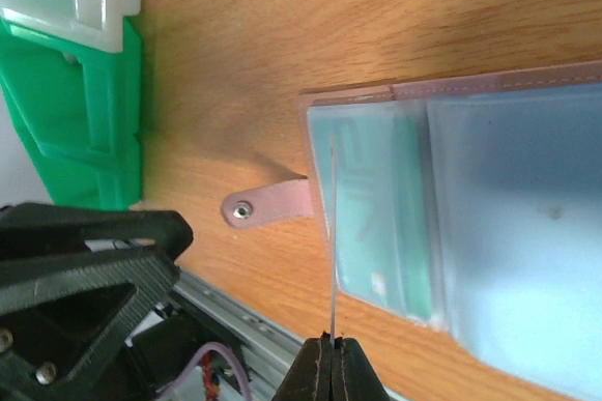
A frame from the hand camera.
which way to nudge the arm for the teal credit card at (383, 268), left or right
Right.
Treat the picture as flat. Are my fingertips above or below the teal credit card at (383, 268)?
Below.
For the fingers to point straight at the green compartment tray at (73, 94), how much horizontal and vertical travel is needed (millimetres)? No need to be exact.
Left by 238 millimeters, up by 9 millimeters.
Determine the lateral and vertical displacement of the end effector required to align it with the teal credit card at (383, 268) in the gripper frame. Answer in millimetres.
Right by 23 millimeters, down by 28 millimeters.
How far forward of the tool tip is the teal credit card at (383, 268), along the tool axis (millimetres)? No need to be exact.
79 millimeters.
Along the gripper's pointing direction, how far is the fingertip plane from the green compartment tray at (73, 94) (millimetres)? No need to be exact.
307 millimeters.
